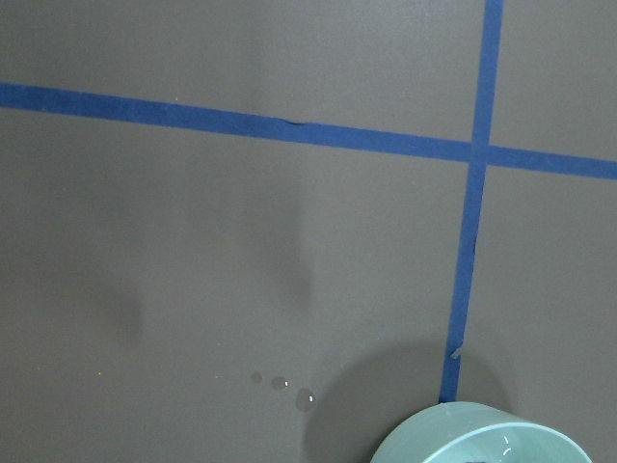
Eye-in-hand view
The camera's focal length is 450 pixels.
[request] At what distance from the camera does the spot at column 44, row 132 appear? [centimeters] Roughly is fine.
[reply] 19 centimeters
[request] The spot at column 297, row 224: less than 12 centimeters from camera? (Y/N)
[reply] N
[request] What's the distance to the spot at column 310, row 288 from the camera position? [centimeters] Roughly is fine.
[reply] 22 centimeters
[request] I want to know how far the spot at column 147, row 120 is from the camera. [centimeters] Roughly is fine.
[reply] 19 centimeters
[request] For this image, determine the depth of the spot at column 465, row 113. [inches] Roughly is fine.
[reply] 9 inches
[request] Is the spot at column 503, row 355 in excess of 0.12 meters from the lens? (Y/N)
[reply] Y
